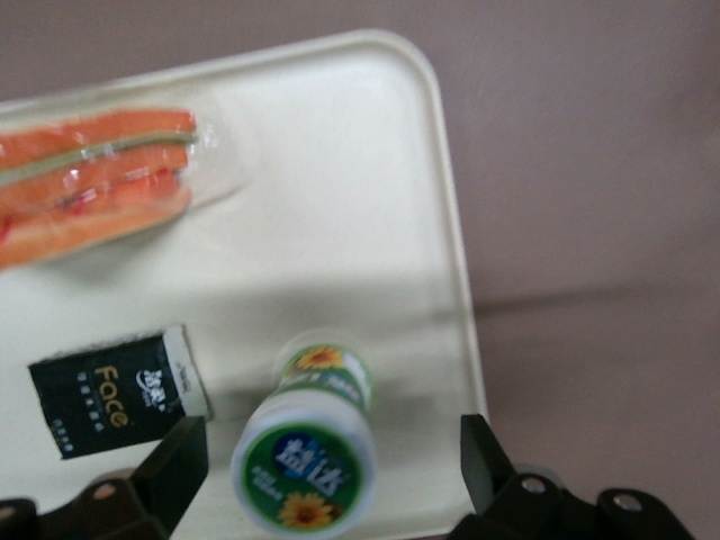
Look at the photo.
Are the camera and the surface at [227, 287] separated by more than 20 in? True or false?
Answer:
false
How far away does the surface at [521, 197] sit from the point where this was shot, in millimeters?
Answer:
226 mm
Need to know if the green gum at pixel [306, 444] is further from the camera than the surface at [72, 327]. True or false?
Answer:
false
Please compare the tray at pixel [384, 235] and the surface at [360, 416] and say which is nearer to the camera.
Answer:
the surface at [360, 416]
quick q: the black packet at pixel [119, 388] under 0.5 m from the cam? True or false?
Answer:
true
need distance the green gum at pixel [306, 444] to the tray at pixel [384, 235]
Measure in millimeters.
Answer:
113 mm
